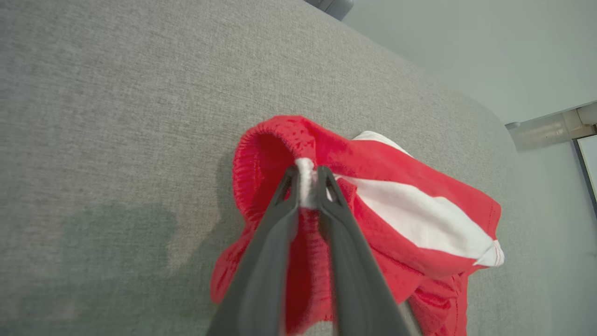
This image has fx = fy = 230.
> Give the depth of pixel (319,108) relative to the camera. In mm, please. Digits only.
183
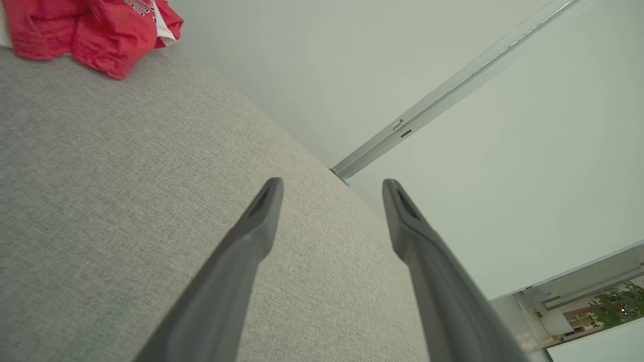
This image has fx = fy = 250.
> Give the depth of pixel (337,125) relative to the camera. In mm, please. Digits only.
725
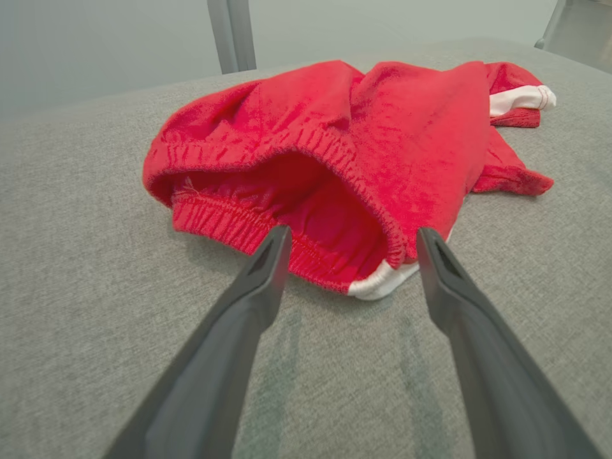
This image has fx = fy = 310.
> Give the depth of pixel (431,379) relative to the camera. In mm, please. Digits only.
118
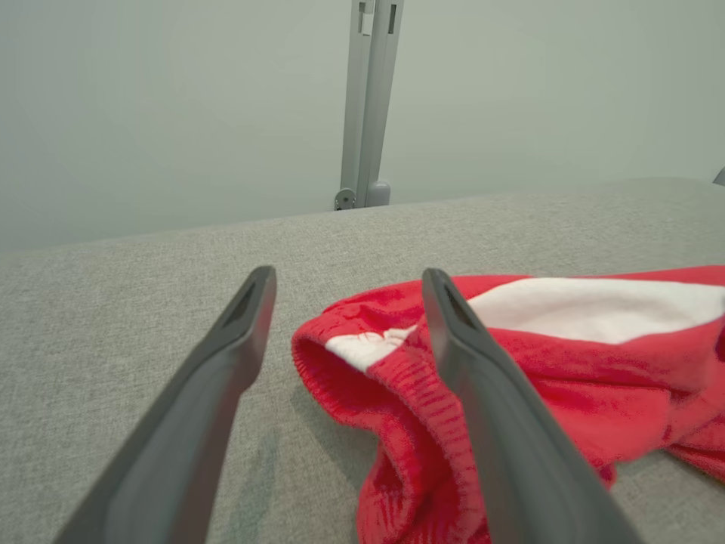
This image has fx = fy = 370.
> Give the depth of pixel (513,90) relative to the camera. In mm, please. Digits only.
618
